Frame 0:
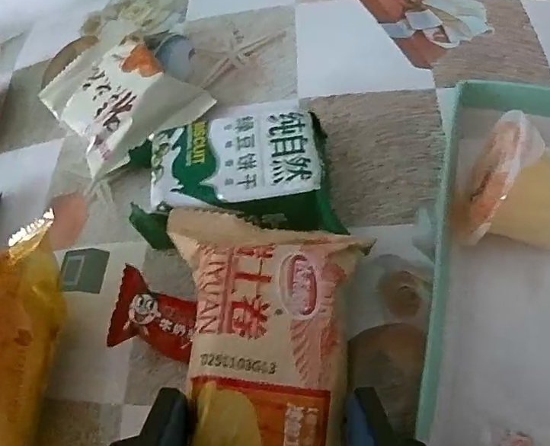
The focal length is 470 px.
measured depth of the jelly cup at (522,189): 4.9 inches.
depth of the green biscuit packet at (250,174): 6.4 inches.
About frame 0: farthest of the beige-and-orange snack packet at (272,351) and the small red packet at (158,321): The small red packet.
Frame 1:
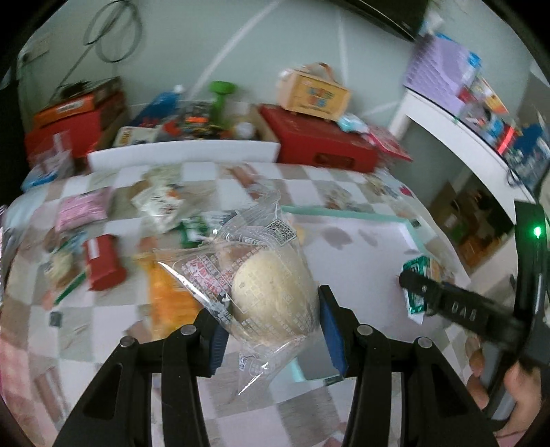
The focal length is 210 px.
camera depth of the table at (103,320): 6.5 inches.
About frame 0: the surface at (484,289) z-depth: 5.7 inches.
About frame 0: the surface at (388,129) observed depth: 7.5 inches.
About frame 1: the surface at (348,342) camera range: 2.8 inches.
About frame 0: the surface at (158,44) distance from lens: 9.5 inches.
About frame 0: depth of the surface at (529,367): 5.1 inches.
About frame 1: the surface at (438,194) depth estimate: 54.0 inches.
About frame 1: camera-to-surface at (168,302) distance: 6.6 inches.
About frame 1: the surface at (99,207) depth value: 8.7 inches.
